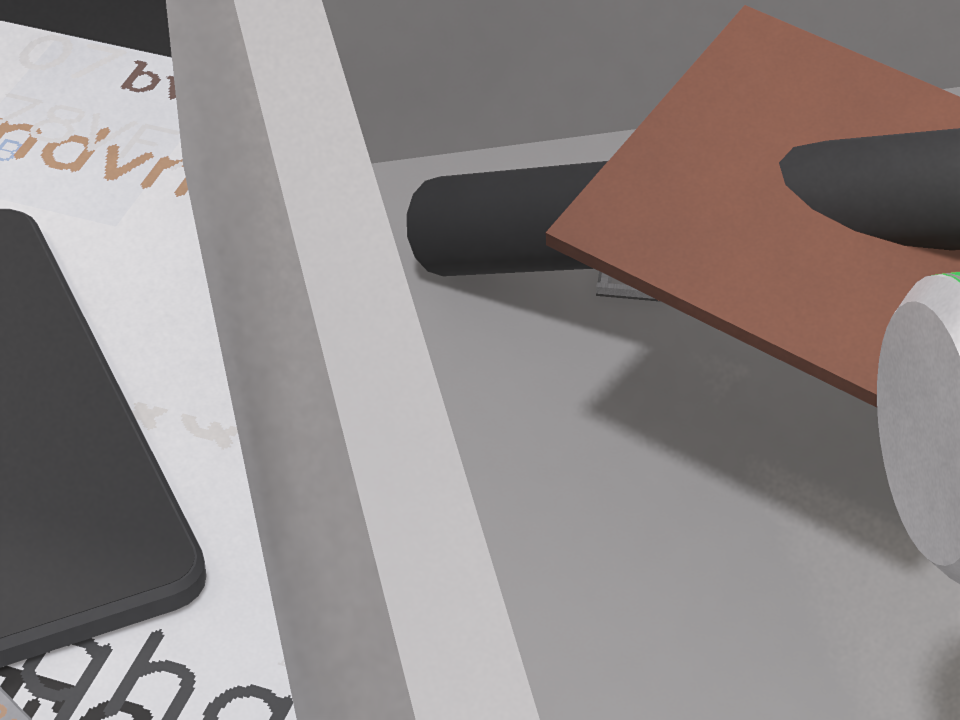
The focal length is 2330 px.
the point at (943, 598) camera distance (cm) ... 50.4
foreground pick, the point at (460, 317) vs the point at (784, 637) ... point at (784, 637)
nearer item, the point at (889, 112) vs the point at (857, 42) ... point at (889, 112)
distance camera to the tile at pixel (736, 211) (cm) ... 49.0
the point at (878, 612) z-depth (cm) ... 50.1
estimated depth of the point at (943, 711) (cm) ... 48.1
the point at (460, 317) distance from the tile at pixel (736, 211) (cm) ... 10.3
